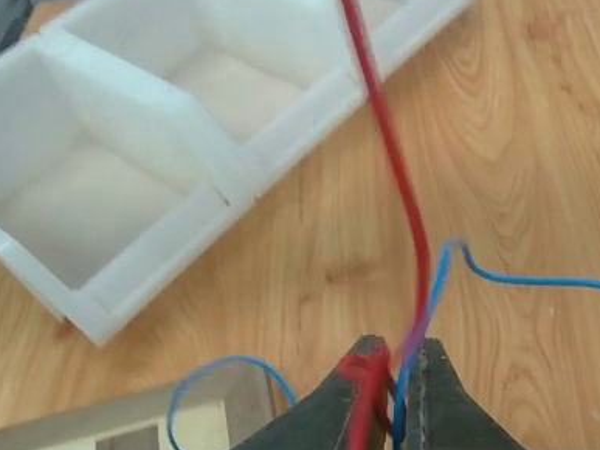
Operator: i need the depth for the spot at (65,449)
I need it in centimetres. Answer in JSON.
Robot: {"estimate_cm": 33.3}
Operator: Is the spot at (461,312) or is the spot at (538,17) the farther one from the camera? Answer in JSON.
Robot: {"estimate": "spot at (538,17)"}
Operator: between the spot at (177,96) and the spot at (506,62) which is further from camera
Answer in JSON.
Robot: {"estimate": "spot at (506,62)"}
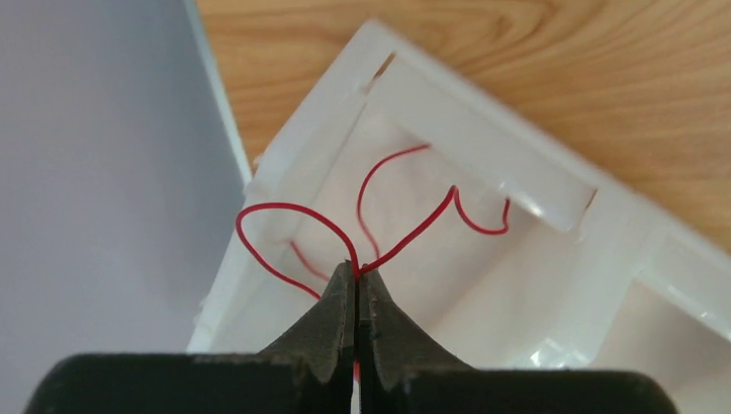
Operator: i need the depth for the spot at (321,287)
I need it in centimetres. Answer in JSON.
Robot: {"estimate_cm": 27.9}
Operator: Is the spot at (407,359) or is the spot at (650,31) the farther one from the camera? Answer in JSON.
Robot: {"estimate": "spot at (650,31)"}
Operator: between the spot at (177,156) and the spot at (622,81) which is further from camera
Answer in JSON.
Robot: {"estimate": "spot at (177,156)"}
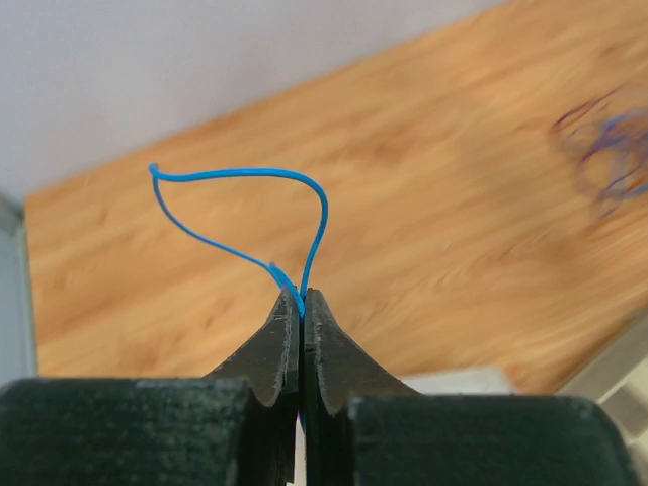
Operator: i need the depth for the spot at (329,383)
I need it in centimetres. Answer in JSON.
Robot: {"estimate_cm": 7.3}
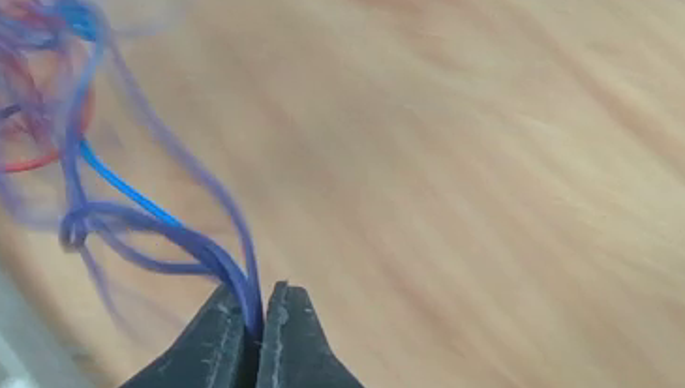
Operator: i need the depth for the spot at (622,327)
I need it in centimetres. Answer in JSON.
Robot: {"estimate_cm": 37.9}
